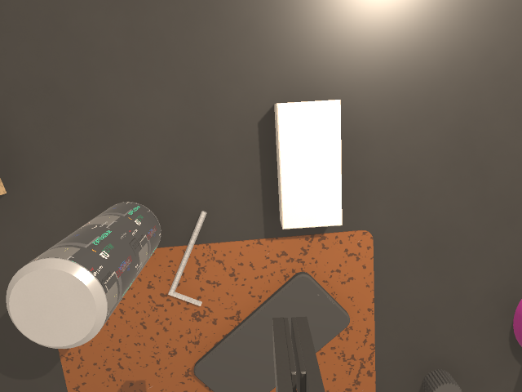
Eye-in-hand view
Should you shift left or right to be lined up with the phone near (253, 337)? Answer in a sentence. From the hand's current position, the phone near (253, 337) is to the left.
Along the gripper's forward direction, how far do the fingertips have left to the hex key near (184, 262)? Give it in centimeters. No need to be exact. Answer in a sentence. The forward offset of the hex key near (184, 262) from the gripper's fingertips along the gripper's axis is 18 cm.
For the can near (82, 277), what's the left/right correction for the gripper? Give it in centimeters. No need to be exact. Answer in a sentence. The left/right displacement of the can near (82, 277) relative to the tool tip is 10 cm left.
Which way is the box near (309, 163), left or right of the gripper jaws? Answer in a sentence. Horizontally, the box near (309, 163) is offset from the gripper to the right.
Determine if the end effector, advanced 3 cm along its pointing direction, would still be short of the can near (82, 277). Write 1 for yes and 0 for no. 1
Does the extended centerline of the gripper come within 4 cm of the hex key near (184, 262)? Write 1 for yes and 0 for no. 0
